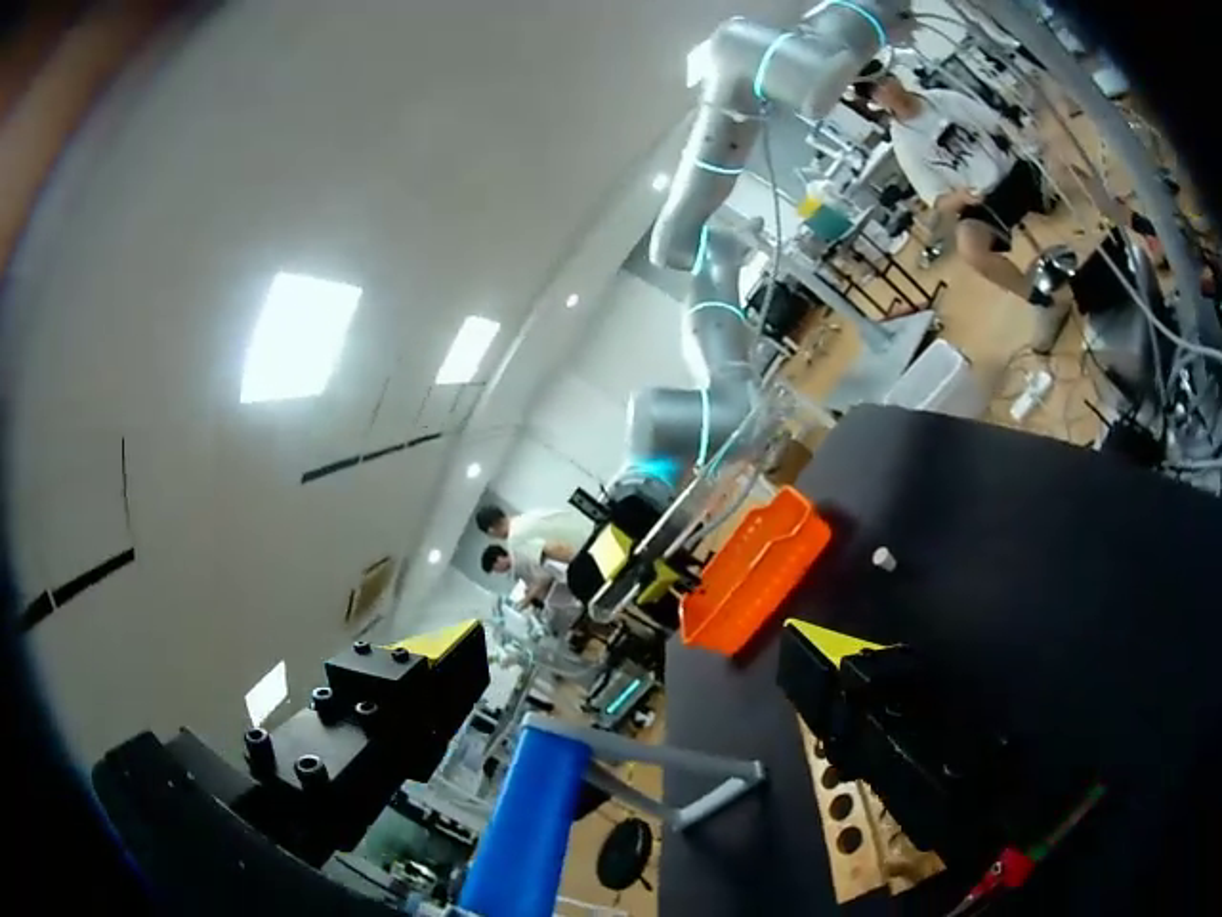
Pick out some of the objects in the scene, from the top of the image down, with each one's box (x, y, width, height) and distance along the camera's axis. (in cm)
1. white plastic bin: [882, 340, 105, 78], 135.2 cm
2. orange plastic basket: [682, 487, 149, 168], 55.6 cm

